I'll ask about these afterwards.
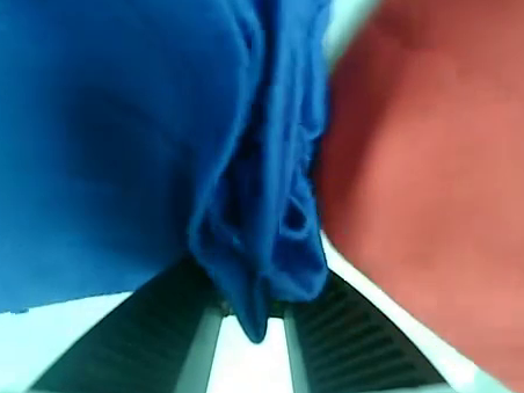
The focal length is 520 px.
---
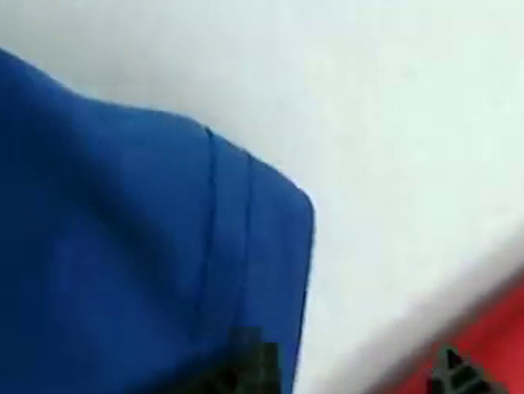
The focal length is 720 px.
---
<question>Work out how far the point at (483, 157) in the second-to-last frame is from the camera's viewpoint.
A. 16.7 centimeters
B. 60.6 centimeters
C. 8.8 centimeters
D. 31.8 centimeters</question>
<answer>C</answer>
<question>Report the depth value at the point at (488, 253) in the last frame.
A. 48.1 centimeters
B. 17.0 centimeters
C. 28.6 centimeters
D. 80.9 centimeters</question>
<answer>B</answer>
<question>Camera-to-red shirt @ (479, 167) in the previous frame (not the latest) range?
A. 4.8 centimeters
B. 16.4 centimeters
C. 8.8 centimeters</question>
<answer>C</answer>
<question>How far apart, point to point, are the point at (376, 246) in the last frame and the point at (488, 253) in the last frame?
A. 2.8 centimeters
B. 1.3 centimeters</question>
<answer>A</answer>
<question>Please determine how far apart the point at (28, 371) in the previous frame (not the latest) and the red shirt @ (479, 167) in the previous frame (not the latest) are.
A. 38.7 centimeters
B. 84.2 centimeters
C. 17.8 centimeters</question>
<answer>C</answer>
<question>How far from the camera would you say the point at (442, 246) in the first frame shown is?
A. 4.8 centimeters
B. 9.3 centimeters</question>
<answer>B</answer>
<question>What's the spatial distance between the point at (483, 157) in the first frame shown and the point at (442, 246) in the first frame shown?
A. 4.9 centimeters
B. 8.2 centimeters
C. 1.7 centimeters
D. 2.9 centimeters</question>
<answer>C</answer>
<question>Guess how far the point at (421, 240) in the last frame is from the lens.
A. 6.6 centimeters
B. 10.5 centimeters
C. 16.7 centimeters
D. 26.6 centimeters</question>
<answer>C</answer>
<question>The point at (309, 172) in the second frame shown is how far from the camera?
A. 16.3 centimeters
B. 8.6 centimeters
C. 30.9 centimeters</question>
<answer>A</answer>
